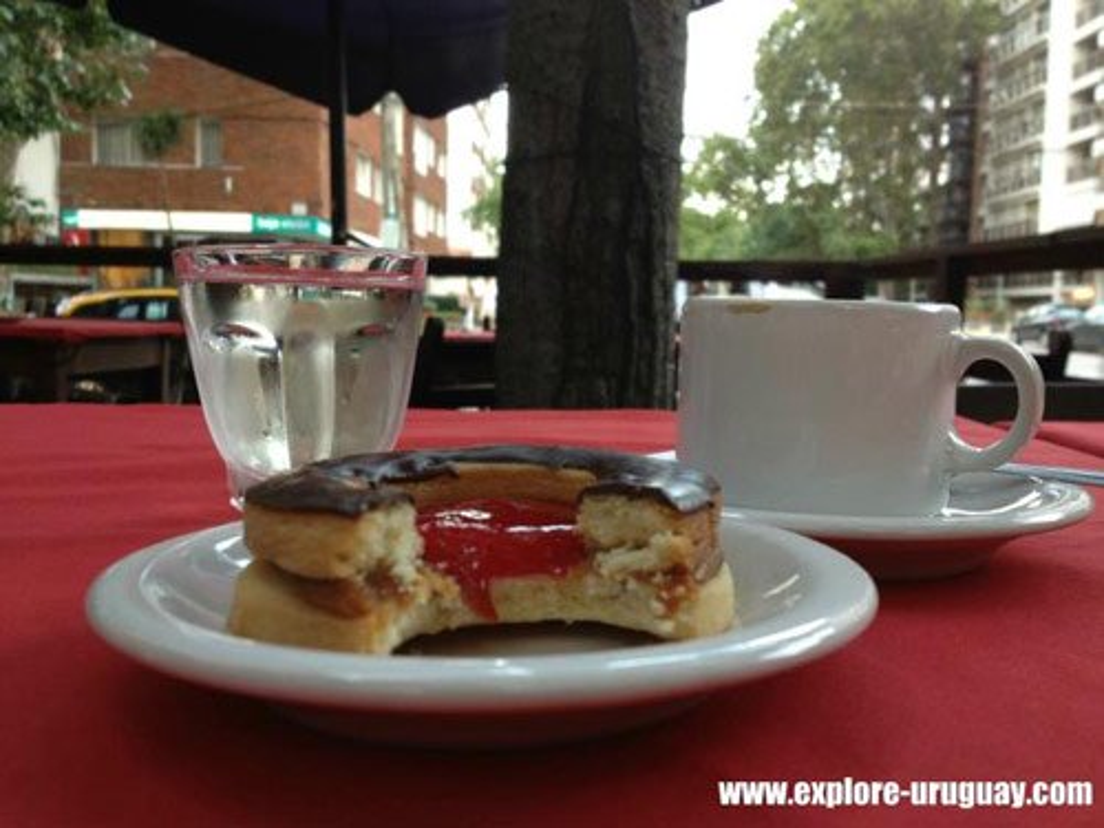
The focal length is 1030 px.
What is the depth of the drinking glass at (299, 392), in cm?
74.3
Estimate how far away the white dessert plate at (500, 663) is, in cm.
30.3
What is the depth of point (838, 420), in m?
0.611
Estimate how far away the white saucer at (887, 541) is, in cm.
53.4
